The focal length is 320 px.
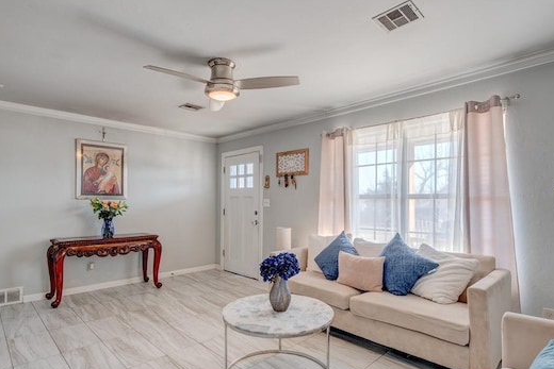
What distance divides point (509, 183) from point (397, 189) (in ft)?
3.18

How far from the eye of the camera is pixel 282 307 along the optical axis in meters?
2.13

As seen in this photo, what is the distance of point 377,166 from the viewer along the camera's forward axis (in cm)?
360

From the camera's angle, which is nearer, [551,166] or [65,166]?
[551,166]

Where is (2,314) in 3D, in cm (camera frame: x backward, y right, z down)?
(-331, -298, 142)

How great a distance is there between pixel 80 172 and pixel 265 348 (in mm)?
3401

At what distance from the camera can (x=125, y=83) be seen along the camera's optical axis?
311 centimetres

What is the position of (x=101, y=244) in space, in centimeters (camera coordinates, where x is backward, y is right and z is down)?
(-389, -220, 75)

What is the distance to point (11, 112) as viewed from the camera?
148 inches

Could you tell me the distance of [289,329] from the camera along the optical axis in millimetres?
1859

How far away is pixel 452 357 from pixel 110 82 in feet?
12.1

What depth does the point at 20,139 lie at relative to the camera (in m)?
3.81

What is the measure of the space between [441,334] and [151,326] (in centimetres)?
257

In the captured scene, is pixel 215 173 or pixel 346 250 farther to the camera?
pixel 215 173

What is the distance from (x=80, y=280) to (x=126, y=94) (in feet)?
8.54

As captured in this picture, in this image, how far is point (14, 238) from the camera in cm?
370

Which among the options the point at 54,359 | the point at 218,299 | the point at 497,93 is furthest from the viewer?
the point at 218,299

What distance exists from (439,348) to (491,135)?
1800mm

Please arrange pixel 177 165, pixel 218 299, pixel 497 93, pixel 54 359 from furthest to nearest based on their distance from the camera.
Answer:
1. pixel 177 165
2. pixel 218 299
3. pixel 497 93
4. pixel 54 359

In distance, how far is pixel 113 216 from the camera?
4181mm

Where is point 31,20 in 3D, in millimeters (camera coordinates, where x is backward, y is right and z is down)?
(-2065, -1590, -1057)

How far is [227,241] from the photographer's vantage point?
5525 mm

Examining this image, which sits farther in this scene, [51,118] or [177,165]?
[177,165]
